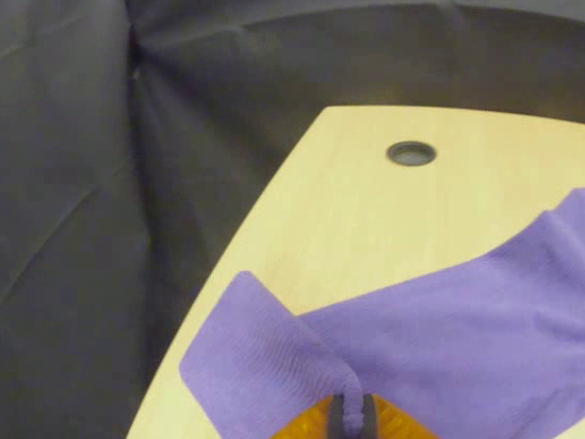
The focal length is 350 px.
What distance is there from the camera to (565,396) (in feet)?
0.38

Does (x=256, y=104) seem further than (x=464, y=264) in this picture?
Yes

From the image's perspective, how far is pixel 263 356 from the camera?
183 mm

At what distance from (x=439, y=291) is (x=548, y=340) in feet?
0.26

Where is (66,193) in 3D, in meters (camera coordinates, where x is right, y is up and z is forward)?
(-0.413, 0.064, 0.519)

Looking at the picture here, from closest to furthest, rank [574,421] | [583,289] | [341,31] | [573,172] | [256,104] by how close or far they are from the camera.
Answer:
[574,421]
[583,289]
[573,172]
[341,31]
[256,104]

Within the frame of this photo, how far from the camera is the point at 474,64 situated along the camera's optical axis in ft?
1.20

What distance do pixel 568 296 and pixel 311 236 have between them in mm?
204

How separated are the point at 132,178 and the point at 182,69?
0.27m

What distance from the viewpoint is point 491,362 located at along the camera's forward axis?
14.9cm

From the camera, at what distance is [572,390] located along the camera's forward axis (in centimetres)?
11.6

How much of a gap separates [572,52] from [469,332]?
42.2 cm

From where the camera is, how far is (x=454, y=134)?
37.2 centimetres

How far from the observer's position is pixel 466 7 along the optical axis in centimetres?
31.3

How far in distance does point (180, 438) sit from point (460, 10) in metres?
0.56

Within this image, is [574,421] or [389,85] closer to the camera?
[574,421]

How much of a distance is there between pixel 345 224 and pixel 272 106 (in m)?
0.39

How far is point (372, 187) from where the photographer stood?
31.9cm

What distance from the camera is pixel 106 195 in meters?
0.60

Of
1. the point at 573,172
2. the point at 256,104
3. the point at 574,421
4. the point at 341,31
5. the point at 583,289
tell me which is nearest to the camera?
the point at 574,421

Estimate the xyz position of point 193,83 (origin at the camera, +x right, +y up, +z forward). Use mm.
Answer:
(-203, 303, 604)

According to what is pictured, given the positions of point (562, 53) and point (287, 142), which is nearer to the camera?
point (562, 53)

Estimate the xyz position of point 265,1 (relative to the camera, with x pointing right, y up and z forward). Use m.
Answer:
(-0.063, 0.406, 0.450)
